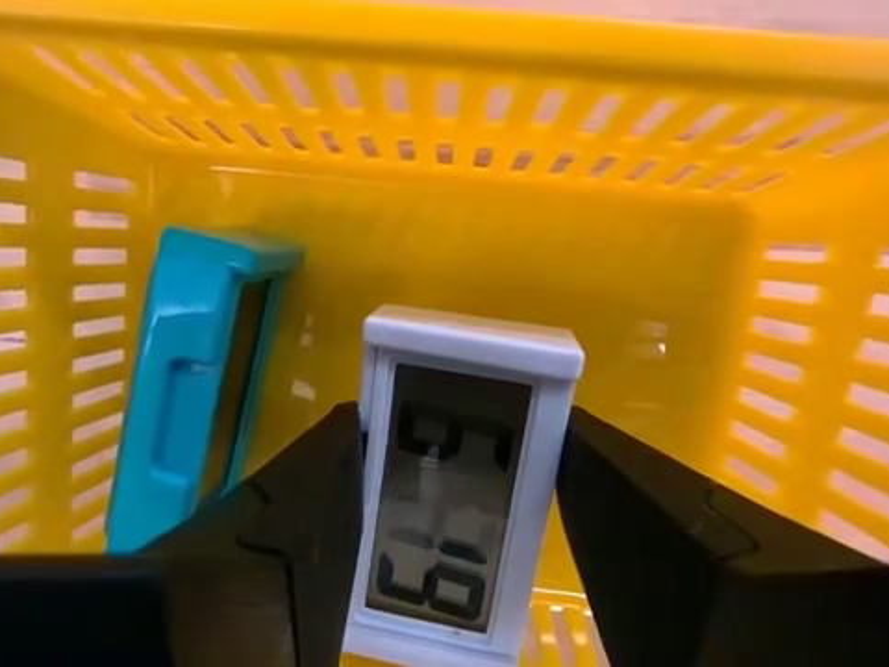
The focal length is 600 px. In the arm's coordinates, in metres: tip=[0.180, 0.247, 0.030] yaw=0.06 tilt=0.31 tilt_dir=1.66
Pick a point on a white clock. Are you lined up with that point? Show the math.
White clock: at (458, 484)
Where the gripper would land: (458, 443)
Gap right in the image ≈ -0.001 m
Gap up in the image ≈ -0.004 m
Image right, in the arm's axes = (cos(yaw), sin(yaw)) = (cos(0.06), sin(0.06)) = (0.998, 0.060)
Image up, in the arm's axes = (-sin(yaw), cos(yaw)) = (-0.060, 0.998)
Move = gap right × image right + gap up × image up = -0.001 × (0.998, 0.060) + (-0.004) × (-0.060, 0.998) = (-0.001, -0.004) m
New position = tip + move = (0.180, 0.247) + (-0.001, -0.004) = (0.179, 0.243) m
Length of the move = √((-0.001)² + (-0.004)²) = 0.004 m
Lined up (within 0.02 m)? 0.004 < 0.02, so yes
